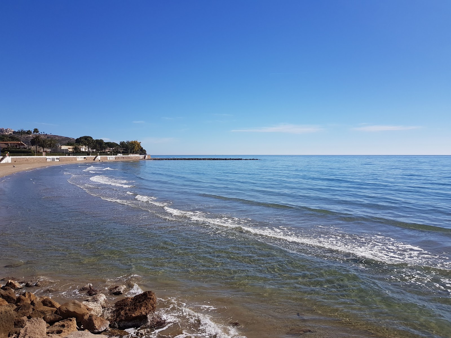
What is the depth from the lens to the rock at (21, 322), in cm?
475.0
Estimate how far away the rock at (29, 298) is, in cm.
564.8
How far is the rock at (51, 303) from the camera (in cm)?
563.3
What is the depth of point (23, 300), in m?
5.52
